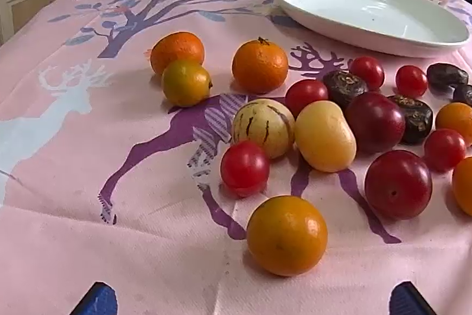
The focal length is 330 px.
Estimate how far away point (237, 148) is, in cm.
18.1
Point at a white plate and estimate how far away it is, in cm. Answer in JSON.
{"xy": [358, 13], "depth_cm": 38.7}
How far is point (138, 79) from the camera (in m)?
0.28
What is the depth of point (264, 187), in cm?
19.5
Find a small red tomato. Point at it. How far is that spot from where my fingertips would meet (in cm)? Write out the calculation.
Where the fingertips would meet: pixel (251, 280), depth ≈ 13.1 cm
Small red tomato: pixel (243, 162), depth ≈ 17.7 cm
Ahead = object depth - fingertip depth = 17.7 - 13.1 = 4.6 cm
Right of the fingertips ≈ -0.4 cm
Down from the fingertips ≈ -5.1 cm
Straight-line distance = sqrt(ahead^2 + right^2 + down^2) = sqrt(4.6^2 + (-0.4)^2 + (-5.1)^2) = 6.9 cm
